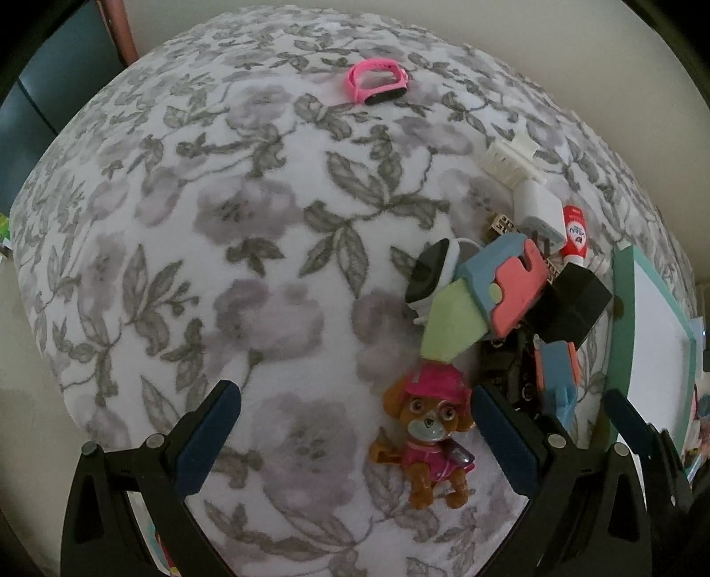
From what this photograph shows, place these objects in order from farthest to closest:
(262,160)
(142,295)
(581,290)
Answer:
(262,160)
(142,295)
(581,290)

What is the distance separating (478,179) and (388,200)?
0.08 meters

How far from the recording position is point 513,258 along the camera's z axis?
12.7 cm

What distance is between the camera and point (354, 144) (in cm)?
18.0

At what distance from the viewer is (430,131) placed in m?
0.19

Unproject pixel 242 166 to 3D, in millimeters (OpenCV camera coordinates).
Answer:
(-82, -102, 169)

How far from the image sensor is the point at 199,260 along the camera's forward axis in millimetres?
151

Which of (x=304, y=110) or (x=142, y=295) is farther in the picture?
(x=304, y=110)

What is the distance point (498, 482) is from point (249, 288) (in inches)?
7.85

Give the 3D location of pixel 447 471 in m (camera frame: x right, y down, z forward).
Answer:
(0.047, 0.084, 0.114)

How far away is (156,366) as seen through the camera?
0.13 metres

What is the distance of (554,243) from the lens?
15.6cm

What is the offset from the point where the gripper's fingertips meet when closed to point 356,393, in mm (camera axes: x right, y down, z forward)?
(2, 12, 10)

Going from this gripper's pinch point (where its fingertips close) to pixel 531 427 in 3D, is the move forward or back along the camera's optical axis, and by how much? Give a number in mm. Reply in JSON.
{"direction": "back", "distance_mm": 62}

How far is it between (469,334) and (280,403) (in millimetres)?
101

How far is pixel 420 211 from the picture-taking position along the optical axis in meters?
0.17

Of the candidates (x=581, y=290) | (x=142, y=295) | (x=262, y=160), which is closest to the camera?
(x=581, y=290)

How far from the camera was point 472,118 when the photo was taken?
0.20 m

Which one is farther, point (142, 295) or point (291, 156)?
point (291, 156)

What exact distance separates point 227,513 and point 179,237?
180 millimetres

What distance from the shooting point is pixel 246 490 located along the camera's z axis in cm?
12.1

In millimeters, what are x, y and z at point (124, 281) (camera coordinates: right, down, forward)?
(-164, -17, 143)

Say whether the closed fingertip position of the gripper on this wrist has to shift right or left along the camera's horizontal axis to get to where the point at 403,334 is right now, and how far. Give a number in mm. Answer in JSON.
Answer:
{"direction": "right", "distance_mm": 27}

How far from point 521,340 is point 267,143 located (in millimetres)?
217

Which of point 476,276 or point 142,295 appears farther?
point 142,295

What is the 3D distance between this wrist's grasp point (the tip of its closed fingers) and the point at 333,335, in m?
0.03
